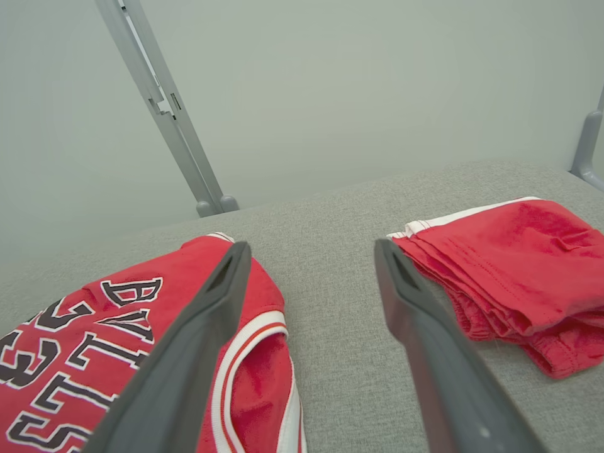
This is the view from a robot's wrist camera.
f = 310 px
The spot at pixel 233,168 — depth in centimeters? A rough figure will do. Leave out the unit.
77
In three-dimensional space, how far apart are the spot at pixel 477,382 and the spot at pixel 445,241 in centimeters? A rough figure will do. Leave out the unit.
21
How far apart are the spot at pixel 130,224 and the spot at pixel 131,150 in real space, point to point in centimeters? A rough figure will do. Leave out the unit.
22
